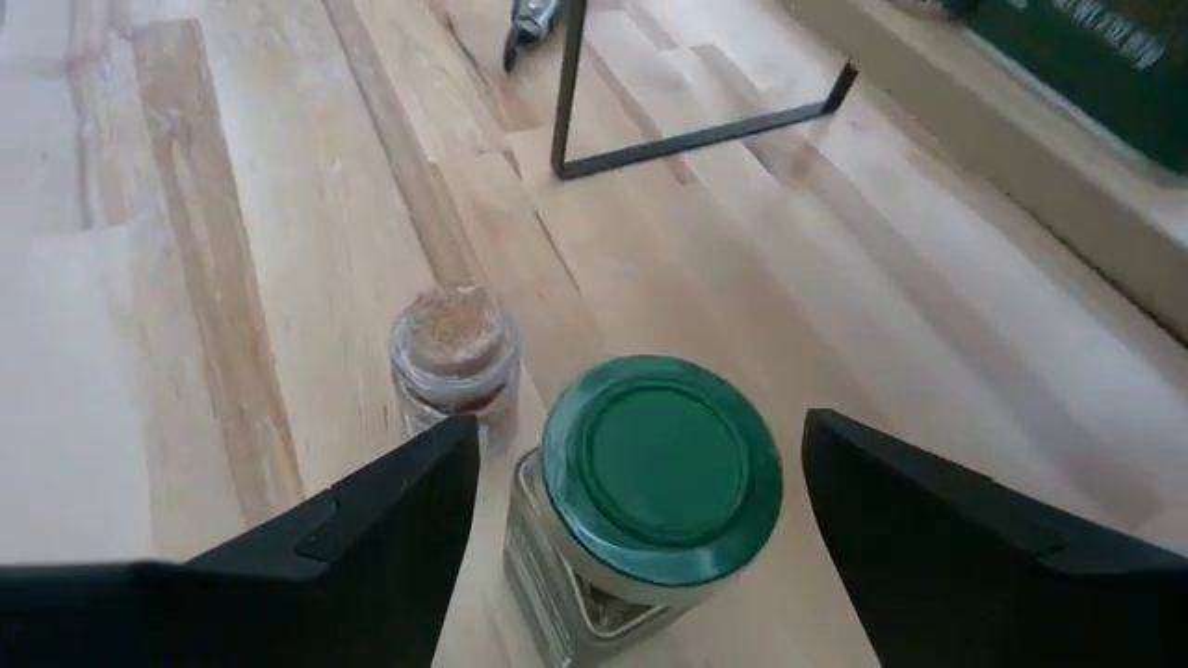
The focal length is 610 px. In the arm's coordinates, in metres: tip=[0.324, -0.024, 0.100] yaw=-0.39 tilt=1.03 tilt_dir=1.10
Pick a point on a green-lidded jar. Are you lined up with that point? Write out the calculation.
Green-lidded jar: pixel (648, 500)
Spot straight below the gripper: (649, 439)
Gap right in the image ≈ -0.001 m
Gap up in the image ≈ -0.011 m
Image right, in the arm's axes = (cos(yaw), sin(yaw)) = (cos(-0.39), sin(-0.39)) = (0.925, -0.380)
Image up, in the arm's axes = (-sin(yaw), cos(yaw)) = (0.380, 0.925)
Move = gap right × image right + gap up × image up = -0.001 × (0.925, -0.380) + (-0.011) × (0.380, 0.925) = (-0.005, -0.010) m
New position = tip + move = (0.324, -0.024) + (-0.005, -0.010) = (0.319, -0.034) m
Length of the move = √((-0.005)² + (-0.010)²) = 0.011 m
Lined up (within 0.02 m)? 0.011 < 0.02, so yes
